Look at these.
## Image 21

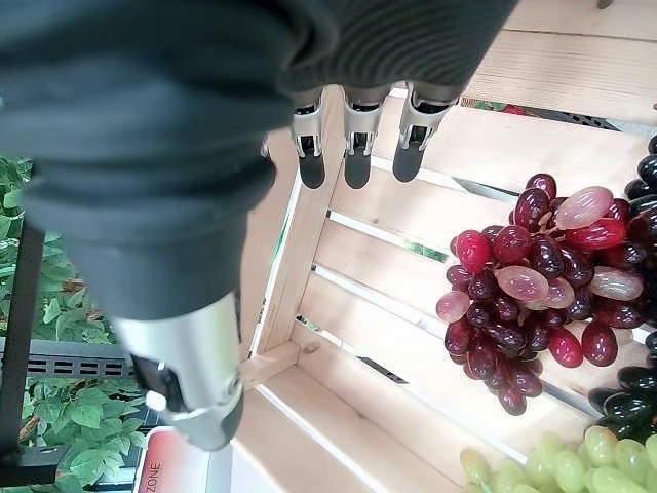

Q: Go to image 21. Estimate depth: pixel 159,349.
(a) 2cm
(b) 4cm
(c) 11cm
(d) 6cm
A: d
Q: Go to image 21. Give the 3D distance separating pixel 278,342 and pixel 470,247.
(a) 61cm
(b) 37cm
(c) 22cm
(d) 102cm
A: c
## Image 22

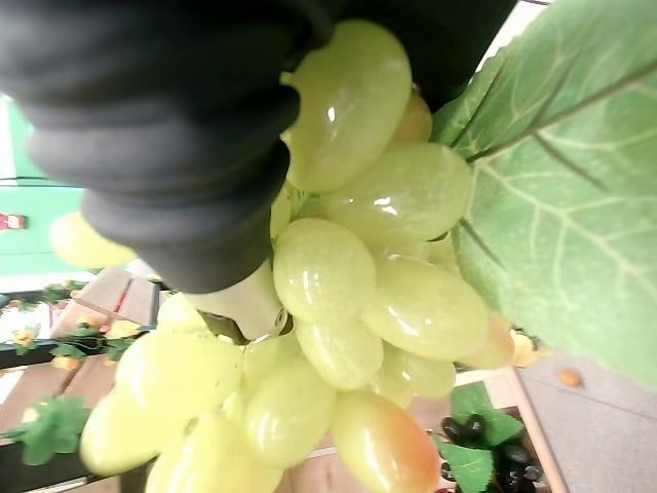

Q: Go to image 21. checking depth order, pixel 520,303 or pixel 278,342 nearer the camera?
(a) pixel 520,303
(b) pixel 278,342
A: a
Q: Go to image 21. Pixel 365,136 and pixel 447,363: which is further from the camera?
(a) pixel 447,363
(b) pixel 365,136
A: a
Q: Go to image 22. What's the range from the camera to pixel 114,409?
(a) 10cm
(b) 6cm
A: a
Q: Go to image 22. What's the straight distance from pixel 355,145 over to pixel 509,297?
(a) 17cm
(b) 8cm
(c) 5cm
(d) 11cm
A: c
